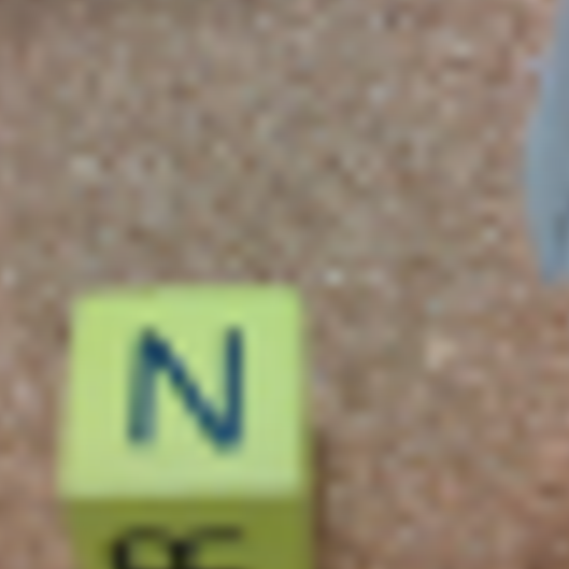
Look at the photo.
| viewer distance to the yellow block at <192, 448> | 8.1 inches |
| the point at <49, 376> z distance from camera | 10.0 inches |
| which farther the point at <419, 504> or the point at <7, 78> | the point at <7, 78> |
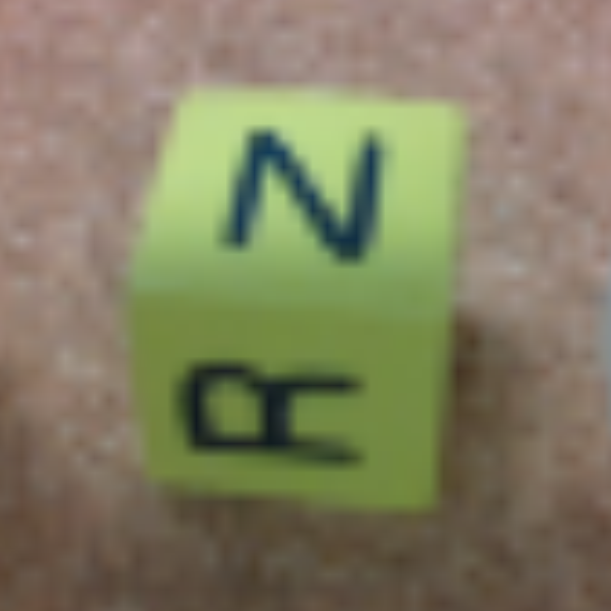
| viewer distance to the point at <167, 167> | 6.7 inches |
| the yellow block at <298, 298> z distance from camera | 6.2 inches |
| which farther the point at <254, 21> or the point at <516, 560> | the point at <254, 21> |
